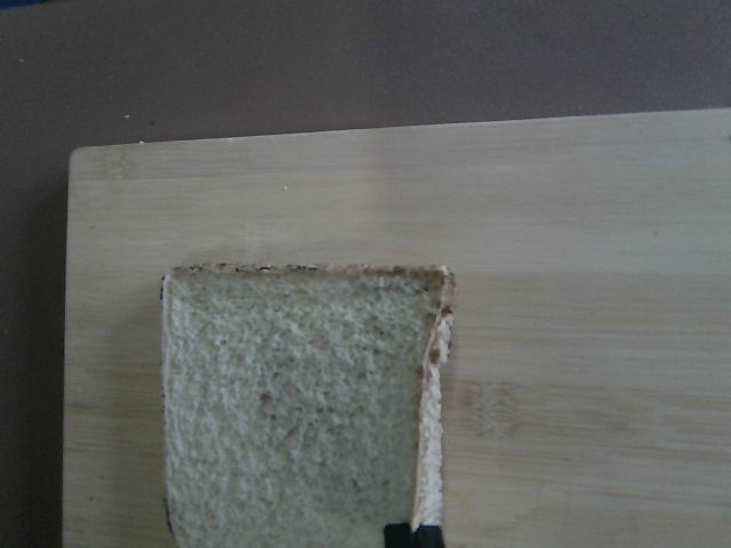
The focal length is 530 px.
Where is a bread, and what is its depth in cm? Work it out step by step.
Position in the image: (287, 389)
Edge pixels: (164, 405), (441, 407)
Span in pixels = √((441 − 164)² + (407 − 405)²) = 277 px
True span ≈ 8.2 cm
Distance = focal length × true span ÷ span in pixels = 530 × 8.2 ÷ 277 = 15.7 cm
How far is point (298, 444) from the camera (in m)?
0.15
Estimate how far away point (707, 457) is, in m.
0.17
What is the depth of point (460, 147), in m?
0.19
